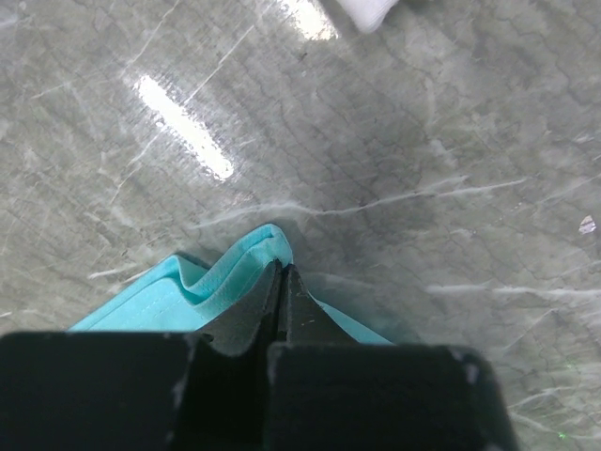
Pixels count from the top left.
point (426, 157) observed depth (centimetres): 14
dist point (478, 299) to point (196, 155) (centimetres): 13
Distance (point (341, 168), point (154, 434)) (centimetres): 12
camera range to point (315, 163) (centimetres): 14
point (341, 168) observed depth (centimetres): 14
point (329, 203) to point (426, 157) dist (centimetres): 4
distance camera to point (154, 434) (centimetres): 3
